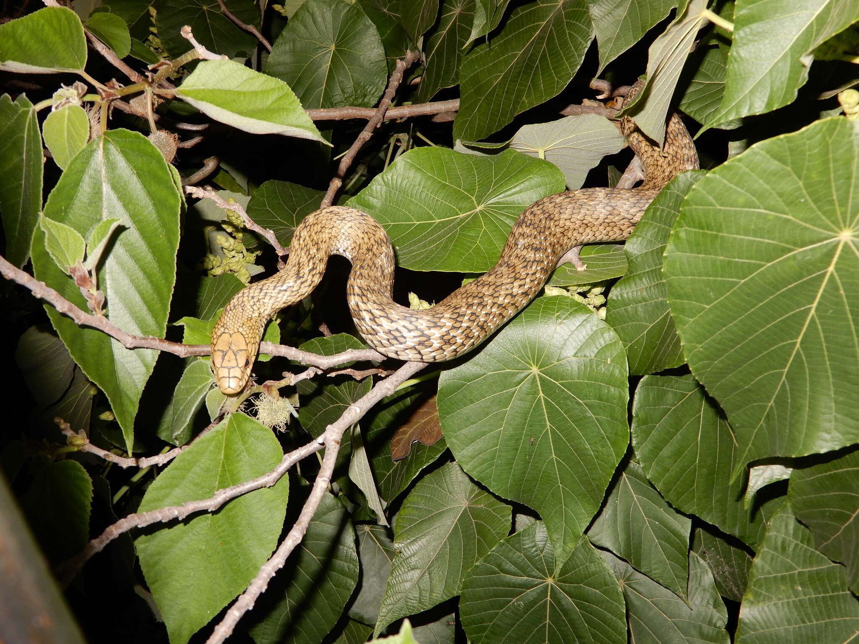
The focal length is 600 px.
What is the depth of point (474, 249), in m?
0.55
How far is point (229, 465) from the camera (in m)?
0.43
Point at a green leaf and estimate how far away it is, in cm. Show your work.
Pixel: (126, 266)
Opposite edges: (118, 130), (128, 446)
Apparent span = sqrt((128 - 118)^2 + (446 - 130)^2) = 316 px
Physical span ≈ 20.0 cm
Depth = focal length * physical span / apparent span = 600 * 20.0 / 316 = 38.0 cm
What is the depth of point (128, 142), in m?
0.38
